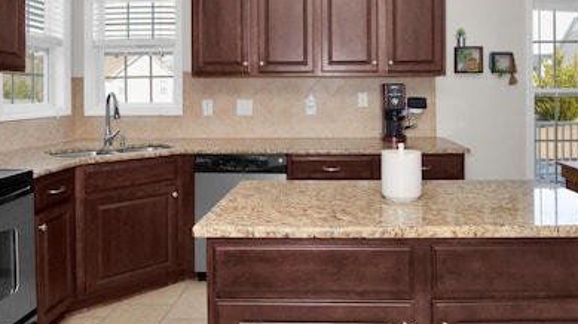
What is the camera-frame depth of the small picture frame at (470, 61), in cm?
399.4
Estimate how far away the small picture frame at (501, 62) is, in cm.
399.4
